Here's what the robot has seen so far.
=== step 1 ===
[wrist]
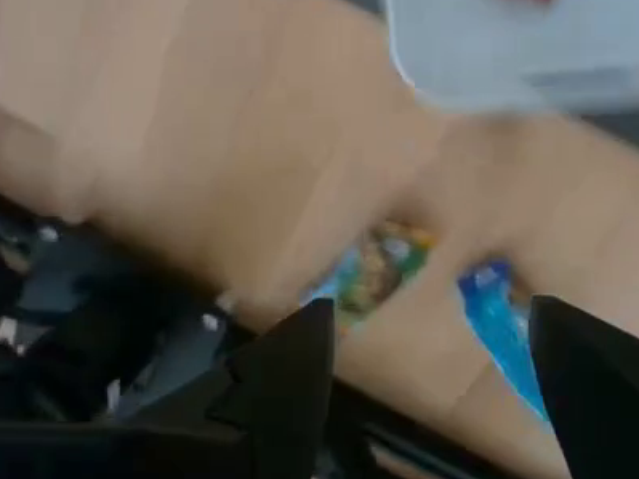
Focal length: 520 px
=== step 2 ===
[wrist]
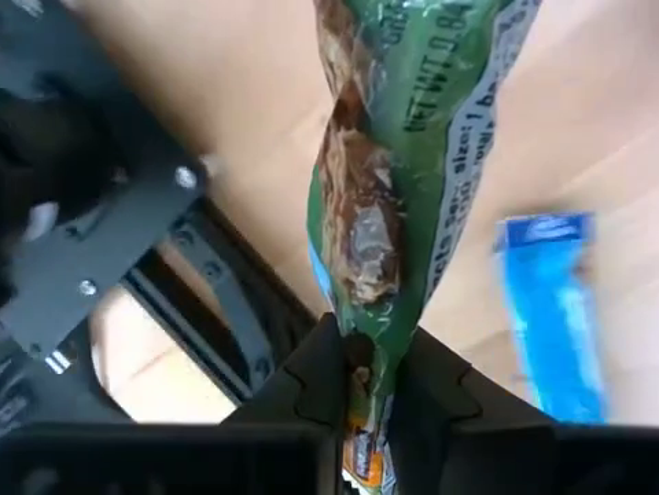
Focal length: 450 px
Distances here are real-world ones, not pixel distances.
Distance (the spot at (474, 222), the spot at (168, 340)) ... 7.8 inches.
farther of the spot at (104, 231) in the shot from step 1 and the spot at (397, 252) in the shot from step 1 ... The spot at (104, 231) in the shot from step 1.
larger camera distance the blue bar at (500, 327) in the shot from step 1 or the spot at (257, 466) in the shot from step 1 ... The blue bar at (500, 327) in the shot from step 1.
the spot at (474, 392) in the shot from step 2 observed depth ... 2.6 inches.
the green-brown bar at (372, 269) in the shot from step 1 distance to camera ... 11.6 inches.
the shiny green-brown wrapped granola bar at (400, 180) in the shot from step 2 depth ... 2.6 inches.
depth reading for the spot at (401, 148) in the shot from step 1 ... 10.2 inches.
